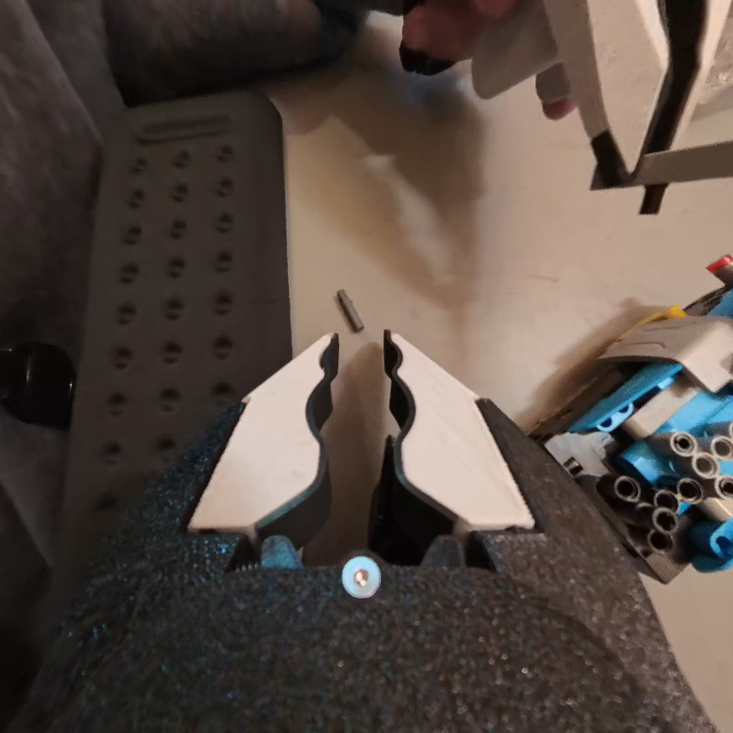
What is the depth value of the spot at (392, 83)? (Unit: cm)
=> 20 cm
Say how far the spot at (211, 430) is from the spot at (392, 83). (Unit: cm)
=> 23 cm
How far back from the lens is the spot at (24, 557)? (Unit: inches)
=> 5 in
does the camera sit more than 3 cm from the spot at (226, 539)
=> yep
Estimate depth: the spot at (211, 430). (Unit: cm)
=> 8 cm
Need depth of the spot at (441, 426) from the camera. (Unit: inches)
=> 3 in
